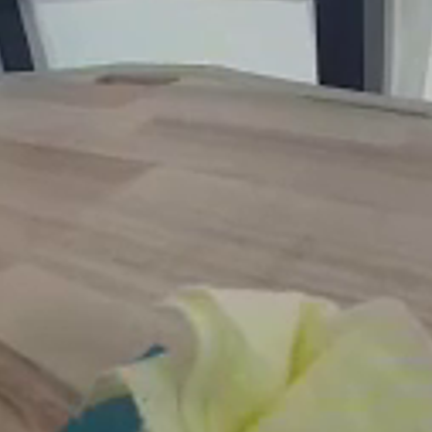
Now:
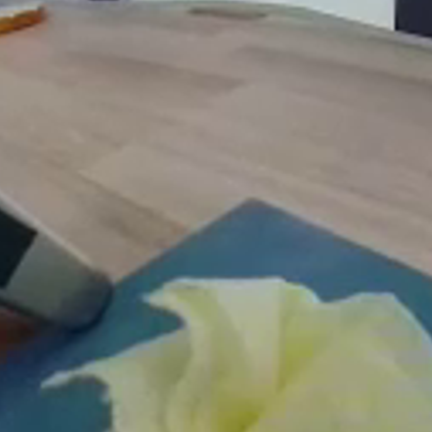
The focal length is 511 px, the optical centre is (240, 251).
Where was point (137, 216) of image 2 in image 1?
[19, 371]
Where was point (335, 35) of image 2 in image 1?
[254, 97]
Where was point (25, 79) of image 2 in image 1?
out of view
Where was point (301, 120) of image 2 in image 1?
[217, 212]
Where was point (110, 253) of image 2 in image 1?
out of view
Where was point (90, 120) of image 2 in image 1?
out of view
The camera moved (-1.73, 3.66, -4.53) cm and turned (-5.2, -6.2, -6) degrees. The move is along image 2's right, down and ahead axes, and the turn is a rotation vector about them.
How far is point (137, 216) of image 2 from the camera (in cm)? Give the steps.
Same point in image 1: (19, 371)
Lens distortion: too large to triangulate
Depth ≈ 23.9 cm
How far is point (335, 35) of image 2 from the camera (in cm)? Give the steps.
Same point in image 1: (254, 97)
Lens distortion: too large to triangulate
Depth ≈ 45.4 cm
